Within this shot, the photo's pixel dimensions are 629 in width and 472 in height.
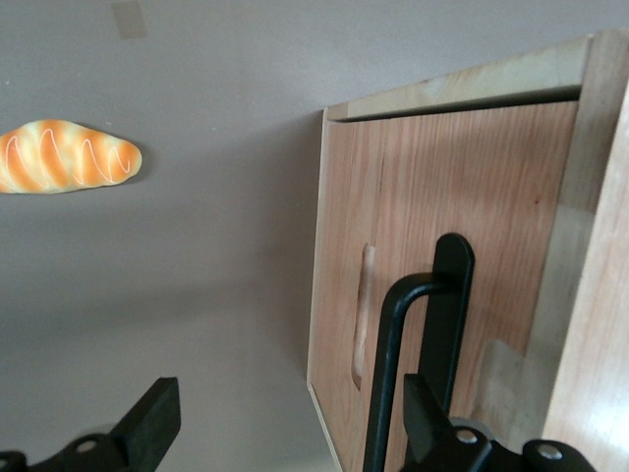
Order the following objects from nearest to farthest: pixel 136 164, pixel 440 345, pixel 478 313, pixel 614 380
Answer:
pixel 614 380 → pixel 478 313 → pixel 440 345 → pixel 136 164

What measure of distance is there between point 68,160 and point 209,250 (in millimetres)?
152

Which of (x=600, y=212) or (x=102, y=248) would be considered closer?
(x=600, y=212)

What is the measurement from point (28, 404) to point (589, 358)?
0.51m

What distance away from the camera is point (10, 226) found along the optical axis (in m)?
0.36

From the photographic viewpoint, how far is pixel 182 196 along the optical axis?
390mm

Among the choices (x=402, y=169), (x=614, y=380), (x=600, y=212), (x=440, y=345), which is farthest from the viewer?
(x=402, y=169)

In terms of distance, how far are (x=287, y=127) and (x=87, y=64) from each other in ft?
0.62

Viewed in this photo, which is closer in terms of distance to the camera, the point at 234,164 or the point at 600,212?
the point at 600,212

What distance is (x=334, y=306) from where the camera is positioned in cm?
37.6

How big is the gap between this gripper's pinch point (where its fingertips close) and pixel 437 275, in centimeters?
8.2

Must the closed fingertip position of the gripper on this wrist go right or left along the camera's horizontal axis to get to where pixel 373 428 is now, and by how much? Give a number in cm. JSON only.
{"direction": "right", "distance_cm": 4.3}

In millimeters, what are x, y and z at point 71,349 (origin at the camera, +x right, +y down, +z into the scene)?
(-261, 114, 402)

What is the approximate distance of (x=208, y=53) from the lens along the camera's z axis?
0.36 m

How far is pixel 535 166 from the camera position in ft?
0.44

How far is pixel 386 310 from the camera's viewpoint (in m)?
0.18

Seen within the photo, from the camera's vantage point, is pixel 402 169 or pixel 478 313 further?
pixel 402 169

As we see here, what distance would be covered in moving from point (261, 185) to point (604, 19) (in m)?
0.46

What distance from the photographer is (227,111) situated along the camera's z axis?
1.249 feet

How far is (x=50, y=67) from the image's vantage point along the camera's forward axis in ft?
1.10

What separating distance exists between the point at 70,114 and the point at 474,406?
395mm

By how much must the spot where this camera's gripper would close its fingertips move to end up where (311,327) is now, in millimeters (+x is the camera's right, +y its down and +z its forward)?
(4, 53, 303)

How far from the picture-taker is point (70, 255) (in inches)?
14.86

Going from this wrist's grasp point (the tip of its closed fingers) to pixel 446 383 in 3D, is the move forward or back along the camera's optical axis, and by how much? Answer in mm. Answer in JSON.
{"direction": "forward", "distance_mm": 23}

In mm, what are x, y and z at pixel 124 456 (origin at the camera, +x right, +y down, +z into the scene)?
(-53, 59, 104)

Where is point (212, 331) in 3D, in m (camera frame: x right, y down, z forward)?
(-0.120, 0.103, 0.437)

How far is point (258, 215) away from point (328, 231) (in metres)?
0.08
